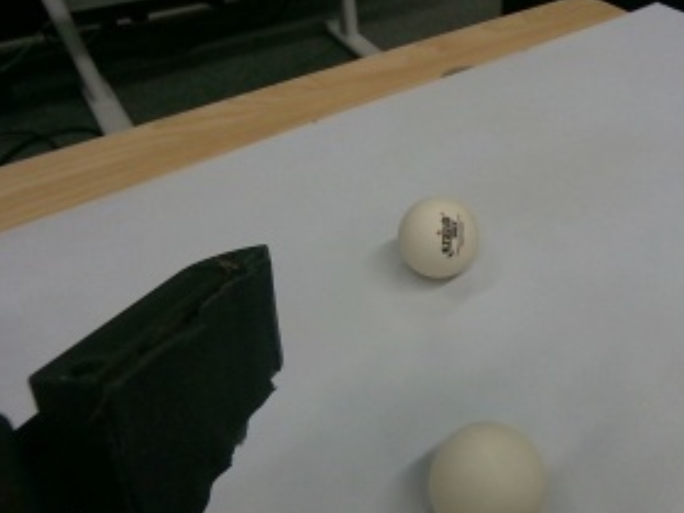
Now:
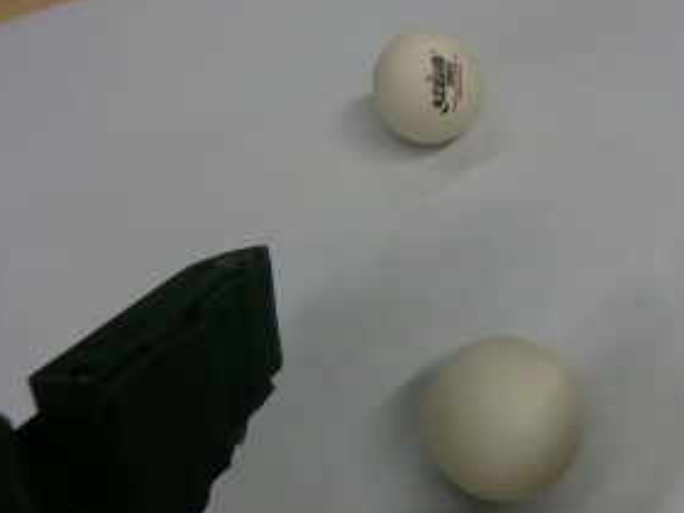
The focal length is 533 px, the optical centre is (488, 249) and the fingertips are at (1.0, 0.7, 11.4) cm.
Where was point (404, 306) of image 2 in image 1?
[412, 402]
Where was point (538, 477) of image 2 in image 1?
out of view
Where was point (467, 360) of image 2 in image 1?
[458, 437]
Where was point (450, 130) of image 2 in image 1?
[455, 268]
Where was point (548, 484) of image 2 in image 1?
out of view
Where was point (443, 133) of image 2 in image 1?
[449, 270]
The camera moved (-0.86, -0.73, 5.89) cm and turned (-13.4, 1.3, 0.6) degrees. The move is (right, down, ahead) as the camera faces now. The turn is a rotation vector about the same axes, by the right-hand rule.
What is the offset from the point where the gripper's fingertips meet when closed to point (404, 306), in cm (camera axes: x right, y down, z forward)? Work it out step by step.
In image 1: (412, 402)
Lens distortion: small
Corrected for the turn = (412, 402) rotated by (13.4, -1.3, -0.6) degrees = (404, 274)
Disparity in y = 274 − 306 = -32 px
Pixels from centre = 274 − 249 = 25 px
Depth = (focal length × move down − pixels from centre × move ahead) / disparity = (533 × (-0.73) − 25 × 5.89) / (-32) = (-389.09 − 147.25) / (-32) = -536.34 / (-32) = 16.8 cm
Right of the camera = (x − centre x) × depth / focal length = (404 − 488) × 16.8 / 533 = -2.6 cm
Down from the camera = (y − centre y) × depth / focal length = (306 − 249) × 16.8 / 533 = 1.8 cm
From the fingertips = (right, down, depth) − fingertips = (-2.6, 1.8, 16.8) − (1.0, 0.7, 11.4) = (-3.6, 1.1, 5.4) cm
Between the fingers? no
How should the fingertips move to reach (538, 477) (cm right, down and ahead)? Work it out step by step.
In image 1: out of view, so can't triangulate
Estimated depth ≈ 12.3 cm
Right of the camera = (x − centre x) × depth / focal length = (538 − 488) × 12.3 / 533 = 1.2 cm
Down from the camera = (y − centre y) × depth / focal length = (477 − 249) × 12.3 / 533 = 5.3 cm
From the fingertips = (right, down, depth) − fingertips = (1.2, 5.3, 12.3) − (1.0, 0.7, 11.4) = (0.2, 4.6, 0.9) cm
Between the fingers? no
